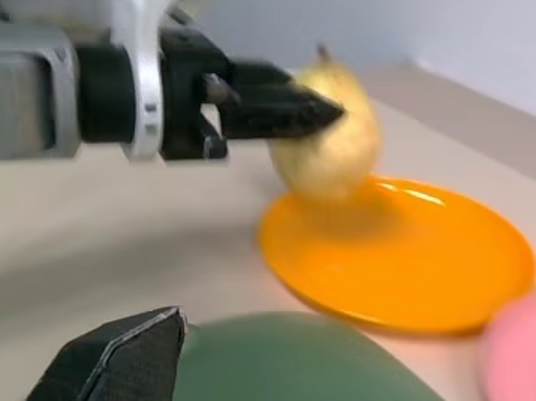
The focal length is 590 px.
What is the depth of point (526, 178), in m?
0.59
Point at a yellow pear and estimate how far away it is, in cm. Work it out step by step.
Pixel: (325, 166)
Opposite edges: (306, 198), (354, 75)
Size in pixels = √((354 - 306)² + (198 - 75)²) = 132 px
Real size ≈ 8.5 cm
Depth = focal length · real size / size in pixels = 590 · 8.5 / 132 = 38.0 cm
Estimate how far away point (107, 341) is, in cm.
7.5
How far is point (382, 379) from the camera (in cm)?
32.4
